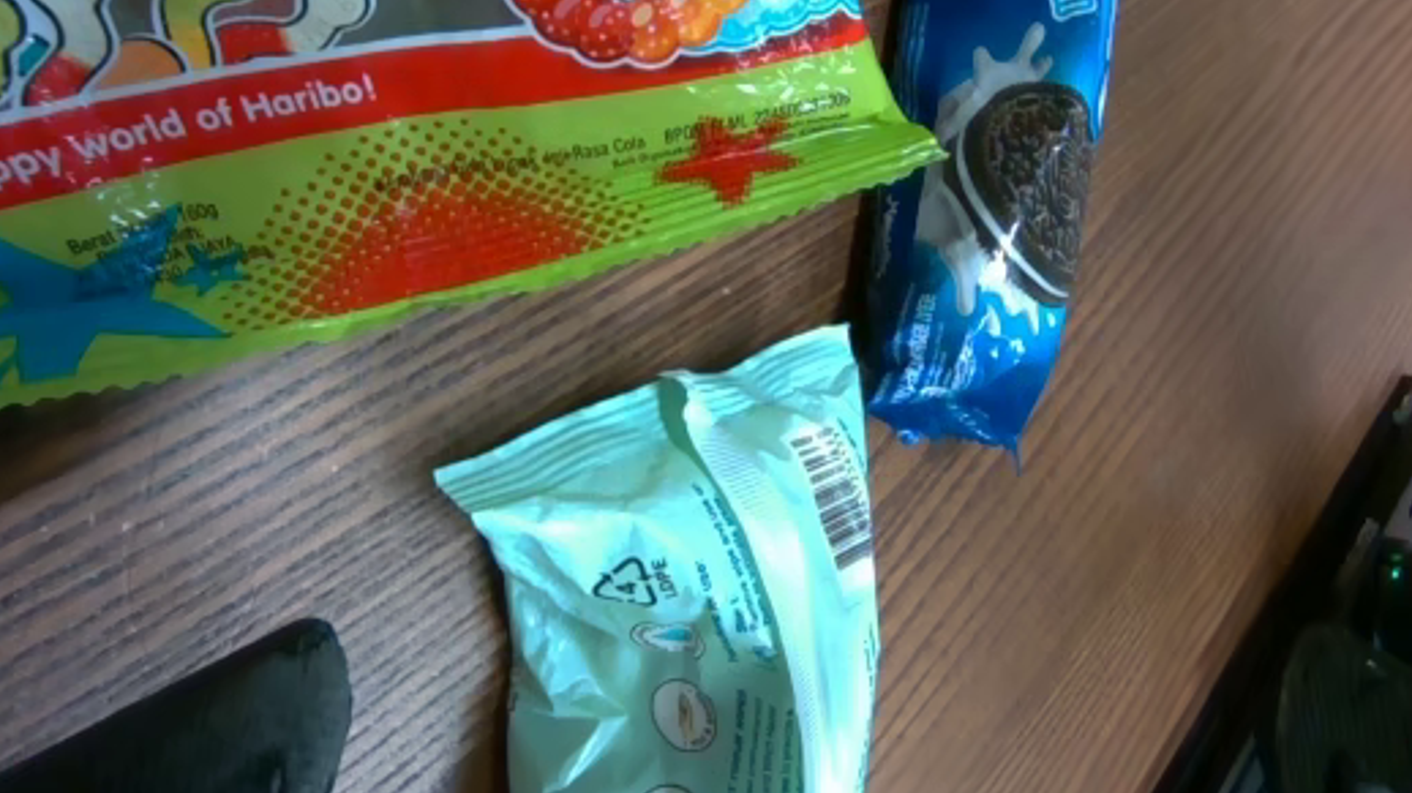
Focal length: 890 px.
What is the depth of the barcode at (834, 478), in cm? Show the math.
Real span ≈ 2.4 cm
Edge pixels: (815, 428), (863, 556)
Span in pixels = √((863 - 815)² + (556 - 428)²) = 137 px
Distance from the camera = focal length × real span / span in pixels = 890 × 2.4 / 137 = 15.6 cm
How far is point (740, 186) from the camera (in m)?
0.126
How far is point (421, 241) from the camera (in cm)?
11.6
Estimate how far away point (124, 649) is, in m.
0.122
